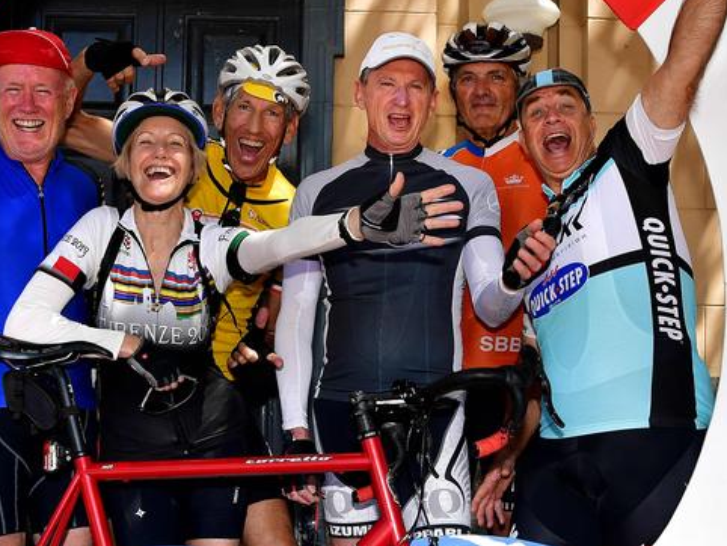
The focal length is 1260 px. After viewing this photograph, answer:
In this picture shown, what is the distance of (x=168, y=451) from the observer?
123 inches

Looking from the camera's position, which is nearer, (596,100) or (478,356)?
(478,356)

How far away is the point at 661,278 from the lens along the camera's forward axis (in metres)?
3.26

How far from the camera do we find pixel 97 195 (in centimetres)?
347

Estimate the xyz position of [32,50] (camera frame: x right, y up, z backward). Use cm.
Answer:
(-88, 59, -336)

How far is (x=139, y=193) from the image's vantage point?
323cm

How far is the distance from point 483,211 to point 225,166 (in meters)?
0.91

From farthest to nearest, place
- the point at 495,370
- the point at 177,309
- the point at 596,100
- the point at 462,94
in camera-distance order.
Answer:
1. the point at 596,100
2. the point at 462,94
3. the point at 177,309
4. the point at 495,370

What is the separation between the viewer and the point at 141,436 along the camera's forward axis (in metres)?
3.13

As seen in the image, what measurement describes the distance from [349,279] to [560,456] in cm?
71

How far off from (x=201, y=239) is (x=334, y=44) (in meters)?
2.96

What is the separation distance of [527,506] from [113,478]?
1.12 m

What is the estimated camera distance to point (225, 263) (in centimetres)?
324

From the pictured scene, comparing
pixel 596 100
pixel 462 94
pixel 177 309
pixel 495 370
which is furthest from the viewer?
pixel 596 100

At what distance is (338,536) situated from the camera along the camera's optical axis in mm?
3145

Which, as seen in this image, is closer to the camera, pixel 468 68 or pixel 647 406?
pixel 647 406

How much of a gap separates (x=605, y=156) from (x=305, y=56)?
292 cm

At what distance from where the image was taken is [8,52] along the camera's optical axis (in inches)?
132

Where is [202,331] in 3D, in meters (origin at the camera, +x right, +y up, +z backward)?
(-0.41, -0.15, -3.21)

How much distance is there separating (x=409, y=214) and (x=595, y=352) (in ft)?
2.35

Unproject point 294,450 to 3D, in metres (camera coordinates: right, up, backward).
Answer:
(-0.18, -0.46, -3.26)

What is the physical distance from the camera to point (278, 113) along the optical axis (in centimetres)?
370

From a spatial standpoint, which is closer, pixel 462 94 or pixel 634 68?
pixel 462 94
